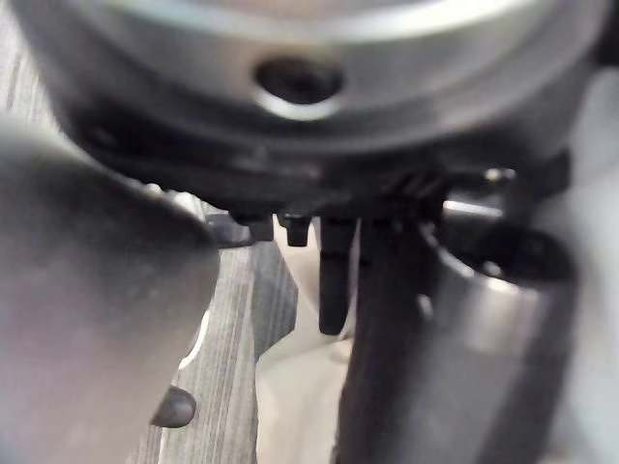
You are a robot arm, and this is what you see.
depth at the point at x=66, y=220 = 0.058 meters.
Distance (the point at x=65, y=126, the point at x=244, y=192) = 0.038 meters.
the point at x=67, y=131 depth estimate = 0.060 meters.
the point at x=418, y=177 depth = 0.058 meters.
